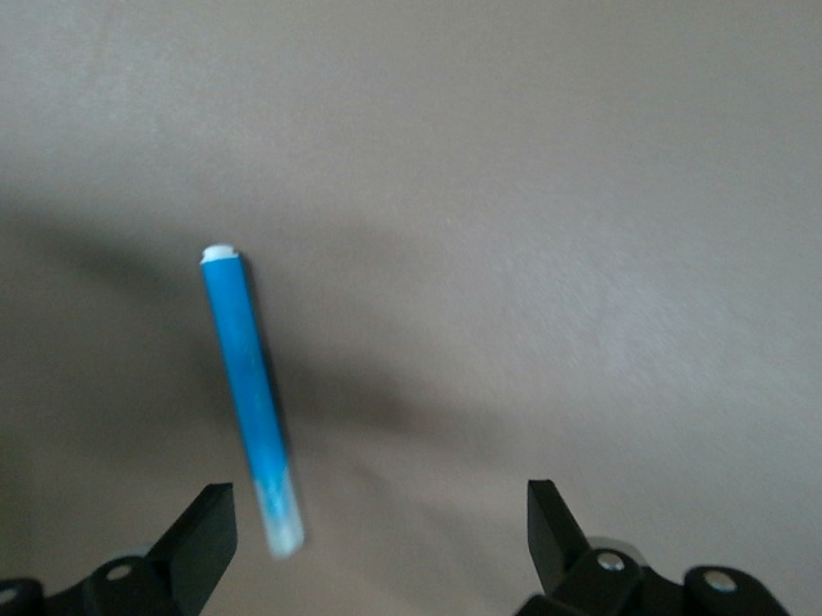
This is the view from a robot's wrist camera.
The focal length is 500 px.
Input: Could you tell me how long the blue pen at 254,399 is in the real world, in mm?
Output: 134 millimeters
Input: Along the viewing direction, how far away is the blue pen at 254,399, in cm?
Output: 20.2 centimeters
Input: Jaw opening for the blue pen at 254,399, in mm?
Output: 17 millimeters
